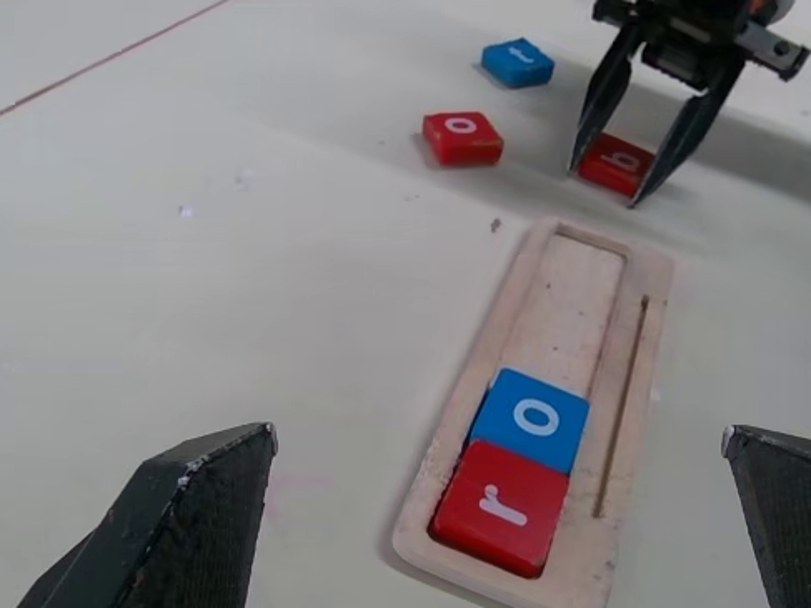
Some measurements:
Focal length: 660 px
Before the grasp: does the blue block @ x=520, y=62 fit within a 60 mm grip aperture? Yes.
